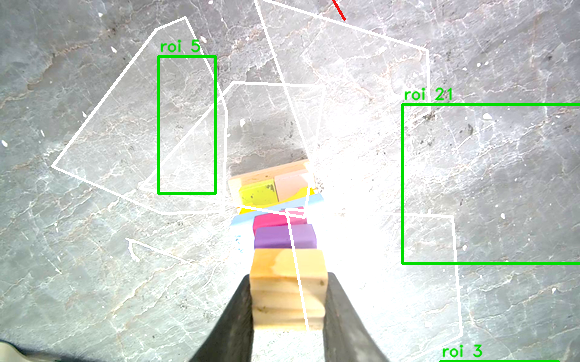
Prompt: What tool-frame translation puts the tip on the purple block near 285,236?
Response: 0.1cm left, then 1.8cm up, then 1.3cm forward

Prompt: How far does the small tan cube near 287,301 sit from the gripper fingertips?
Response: 1.5cm

